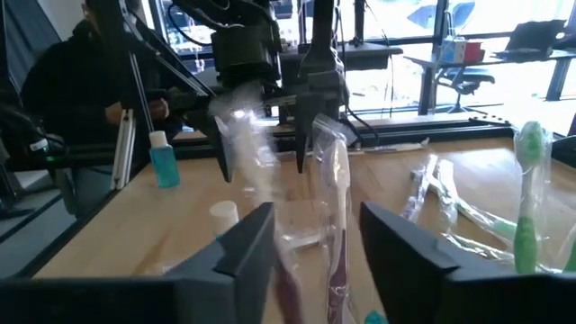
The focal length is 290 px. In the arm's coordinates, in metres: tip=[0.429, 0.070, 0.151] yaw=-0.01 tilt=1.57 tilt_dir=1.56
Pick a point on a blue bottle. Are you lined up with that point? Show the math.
Blue bottle: at (163, 157)
Spot straight below the gripper: below the image
Gap right in the image ≈ -0.222 m
Gap up in the image ≈ 0.325 m
Image right, in the arm's axes = (cos(yaw), sin(yaw)) = (cos(-0.01), sin(-0.01)) = (1.000, -0.010)
Image up, in the arm's axes = (-sin(yaw), cos(yaw)) = (0.010, 1.000)
Move = gap right × image right + gap up × image up = -0.222 × (1.000, -0.010) + 0.325 × (0.010, 1.000) = (-0.219, 0.327) m
Target = tip + move = (0.429, 0.070) + (-0.219, 0.327) = (0.210, 0.397) m
Distance to move = √((-0.219)² + 0.327²) = 0.394 m
Lined up (within 0.02 m)? 0.394 ≥ 0.02, so no
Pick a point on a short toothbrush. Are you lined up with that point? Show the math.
Short toothbrush: at (531, 149)
Spot straight below the gripper: below the image
Gap right in the image ≈ 0.141 m
Gap up in the image ≈ 0.080 m
Image right, in the arm's axes = (cos(yaw), sin(yaw)) = (cos(-0.01), sin(-0.01)) = (1.000, -0.010)
Image up, in the arm's axes = (-sin(yaw), cos(yaw)) = (0.010, 1.000)
Move = gap right × image right + gap up × image up = 0.141 × (1.000, -0.010) + 0.080 × (0.010, 1.000) = (0.142, 0.079) m
Target = tip + move = (0.429, 0.070) + (0.142, 0.079) = (0.571, 0.149) m
Distance to move = √(0.142² + 0.079²) = 0.162 m
Lined up (within 0.02 m)? 0.162 ≥ 0.02, so no
